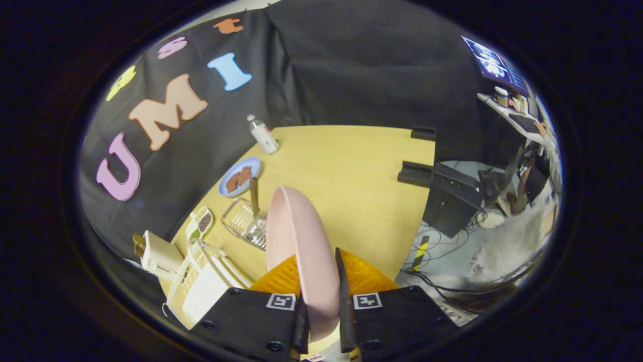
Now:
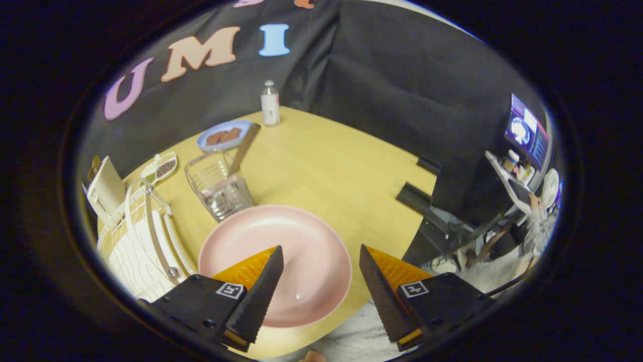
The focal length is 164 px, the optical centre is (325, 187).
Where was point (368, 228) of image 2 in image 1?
[380, 218]
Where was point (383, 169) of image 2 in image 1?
[382, 156]
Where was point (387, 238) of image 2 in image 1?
[398, 220]
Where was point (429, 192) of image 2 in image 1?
[429, 161]
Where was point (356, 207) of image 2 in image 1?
[365, 202]
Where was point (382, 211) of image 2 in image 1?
[389, 198]
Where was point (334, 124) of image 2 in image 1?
[326, 128]
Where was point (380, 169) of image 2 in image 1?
[379, 157]
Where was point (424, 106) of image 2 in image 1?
[399, 75]
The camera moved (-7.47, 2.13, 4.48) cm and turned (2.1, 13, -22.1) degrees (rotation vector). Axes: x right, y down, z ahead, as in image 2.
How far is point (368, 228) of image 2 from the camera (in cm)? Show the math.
Match in image 1: (380, 218)
Lens distortion: too large to triangulate
Depth by eye ≈ 27.8 cm
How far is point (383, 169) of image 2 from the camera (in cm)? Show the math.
Match in image 1: (382, 156)
Lens distortion: too large to triangulate
Depth by eye ≈ 42.7 cm
